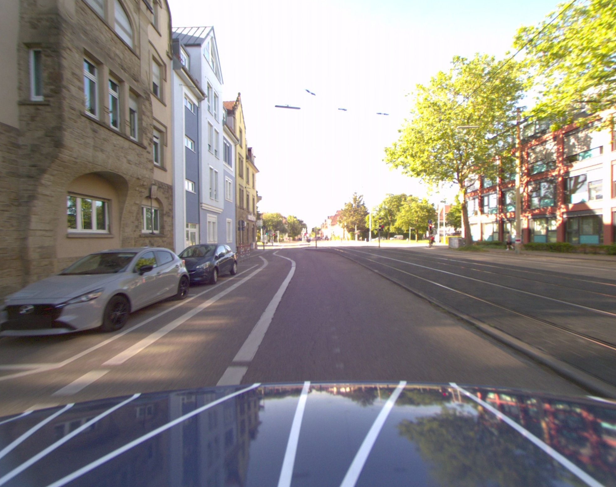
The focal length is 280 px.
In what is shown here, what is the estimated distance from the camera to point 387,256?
65.2 ft

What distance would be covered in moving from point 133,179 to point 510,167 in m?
29.1

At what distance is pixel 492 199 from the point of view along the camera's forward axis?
3474 centimetres

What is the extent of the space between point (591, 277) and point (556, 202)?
61.8 ft

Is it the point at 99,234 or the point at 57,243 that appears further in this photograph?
the point at 99,234

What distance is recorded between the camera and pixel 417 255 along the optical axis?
65.1ft

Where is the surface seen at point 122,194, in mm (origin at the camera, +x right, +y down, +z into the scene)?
(-7362, -1926, 11151)

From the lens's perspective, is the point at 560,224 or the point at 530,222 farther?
the point at 530,222

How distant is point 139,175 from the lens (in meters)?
11.2

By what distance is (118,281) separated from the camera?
5427 millimetres

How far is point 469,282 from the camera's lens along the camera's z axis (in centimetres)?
877

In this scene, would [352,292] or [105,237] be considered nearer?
[352,292]

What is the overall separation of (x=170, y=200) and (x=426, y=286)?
14127 millimetres

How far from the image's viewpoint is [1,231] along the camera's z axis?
7244mm

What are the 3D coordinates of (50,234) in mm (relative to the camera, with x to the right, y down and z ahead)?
(-7655, -253, 8357)

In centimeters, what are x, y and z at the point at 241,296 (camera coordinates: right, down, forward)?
(-200, 159, 851)

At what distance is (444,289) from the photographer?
7.69 metres

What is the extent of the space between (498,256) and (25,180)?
24994 mm

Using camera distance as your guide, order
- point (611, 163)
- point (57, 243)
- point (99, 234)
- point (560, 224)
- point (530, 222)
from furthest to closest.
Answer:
point (530, 222) → point (560, 224) → point (611, 163) → point (99, 234) → point (57, 243)

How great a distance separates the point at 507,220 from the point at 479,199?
5.47 metres

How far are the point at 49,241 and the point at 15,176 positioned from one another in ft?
6.24

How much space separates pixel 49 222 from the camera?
27.1 feet

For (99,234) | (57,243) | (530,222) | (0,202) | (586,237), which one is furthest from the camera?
(530,222)
